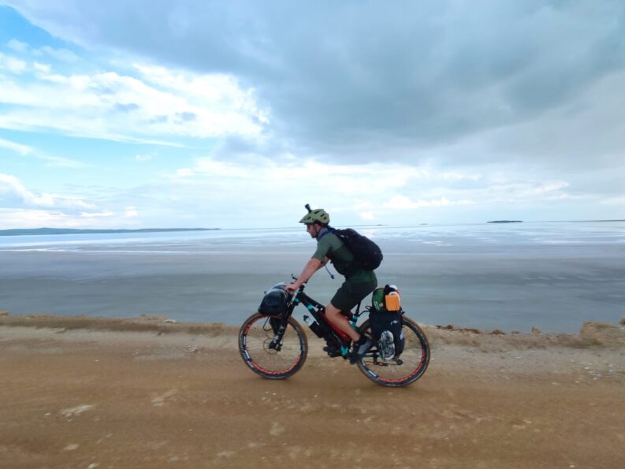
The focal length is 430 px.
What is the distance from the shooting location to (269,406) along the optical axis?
4.62m

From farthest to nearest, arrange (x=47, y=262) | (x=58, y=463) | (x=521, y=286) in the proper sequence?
(x=47, y=262), (x=521, y=286), (x=58, y=463)

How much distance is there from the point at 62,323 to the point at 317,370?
5812 millimetres

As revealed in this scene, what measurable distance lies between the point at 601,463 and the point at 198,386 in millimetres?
4147

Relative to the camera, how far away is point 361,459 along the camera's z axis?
3.48 meters

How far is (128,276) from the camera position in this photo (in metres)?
20.4

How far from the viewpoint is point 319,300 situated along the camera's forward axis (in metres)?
13.0

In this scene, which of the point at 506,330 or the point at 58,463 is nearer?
the point at 58,463

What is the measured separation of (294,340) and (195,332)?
2821 millimetres

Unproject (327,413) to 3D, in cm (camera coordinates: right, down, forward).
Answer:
(16, 184, 439)

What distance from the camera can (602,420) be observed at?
396cm

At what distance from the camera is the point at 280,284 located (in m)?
5.53

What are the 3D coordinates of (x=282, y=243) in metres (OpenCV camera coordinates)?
(-3.28, 1.02, 47.51)

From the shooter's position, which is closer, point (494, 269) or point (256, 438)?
point (256, 438)

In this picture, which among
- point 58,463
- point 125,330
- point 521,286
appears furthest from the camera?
point 521,286

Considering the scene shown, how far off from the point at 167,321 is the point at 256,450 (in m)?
5.58

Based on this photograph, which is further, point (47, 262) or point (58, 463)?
point (47, 262)

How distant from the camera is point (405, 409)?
4387 mm

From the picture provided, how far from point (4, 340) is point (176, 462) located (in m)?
5.98

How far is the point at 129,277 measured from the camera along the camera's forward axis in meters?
20.1

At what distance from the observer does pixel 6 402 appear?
4926 millimetres

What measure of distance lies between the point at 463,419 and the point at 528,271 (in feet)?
53.5

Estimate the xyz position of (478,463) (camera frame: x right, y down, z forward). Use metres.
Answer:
(1.32, 1.82, 3.34)
